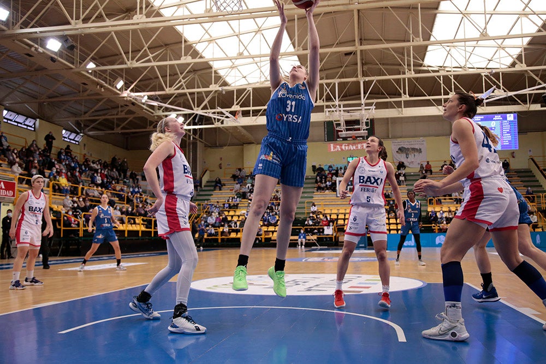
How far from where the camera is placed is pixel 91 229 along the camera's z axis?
34.1 ft

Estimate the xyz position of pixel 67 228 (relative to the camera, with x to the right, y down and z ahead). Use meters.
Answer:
(-7.17, 1.64, 15.51)

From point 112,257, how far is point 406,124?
23.3 m

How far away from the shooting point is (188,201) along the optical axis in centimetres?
426

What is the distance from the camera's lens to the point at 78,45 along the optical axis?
16.9 meters

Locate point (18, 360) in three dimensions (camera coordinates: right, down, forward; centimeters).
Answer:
(-162, 114, 284)

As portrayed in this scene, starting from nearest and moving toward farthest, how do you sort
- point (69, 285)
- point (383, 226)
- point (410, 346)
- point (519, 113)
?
point (410, 346), point (383, 226), point (69, 285), point (519, 113)

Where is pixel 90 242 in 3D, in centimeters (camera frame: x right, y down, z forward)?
(-699, 232, 1703)

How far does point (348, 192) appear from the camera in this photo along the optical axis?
505 centimetres

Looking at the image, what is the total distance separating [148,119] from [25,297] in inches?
924

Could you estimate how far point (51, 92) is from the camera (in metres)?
25.2

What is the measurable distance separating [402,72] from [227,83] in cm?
1067

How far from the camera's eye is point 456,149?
3.60 metres

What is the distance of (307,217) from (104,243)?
11893 mm

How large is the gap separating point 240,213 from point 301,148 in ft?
76.8

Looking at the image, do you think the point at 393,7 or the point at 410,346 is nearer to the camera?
the point at 410,346

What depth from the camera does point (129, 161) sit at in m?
34.8

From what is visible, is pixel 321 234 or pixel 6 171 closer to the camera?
pixel 6 171

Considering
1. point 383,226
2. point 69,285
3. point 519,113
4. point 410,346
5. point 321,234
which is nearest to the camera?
point 410,346

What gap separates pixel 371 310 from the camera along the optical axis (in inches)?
180

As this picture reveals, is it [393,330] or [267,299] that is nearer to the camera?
[393,330]

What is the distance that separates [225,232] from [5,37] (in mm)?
14110

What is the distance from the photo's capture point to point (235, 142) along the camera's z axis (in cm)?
3478
